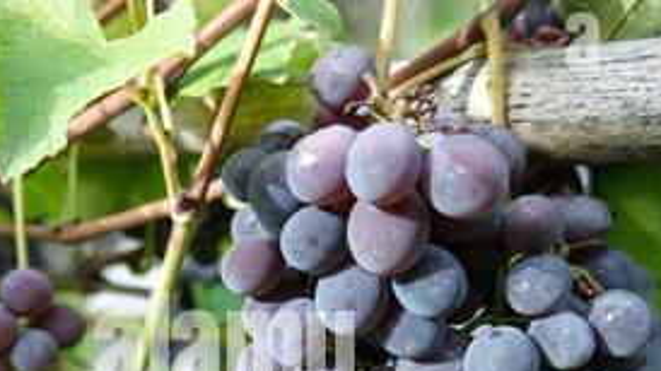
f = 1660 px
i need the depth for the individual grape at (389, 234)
358 millimeters
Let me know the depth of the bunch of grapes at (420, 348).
377 millimeters
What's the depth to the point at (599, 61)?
388 millimeters
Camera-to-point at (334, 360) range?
394 millimeters
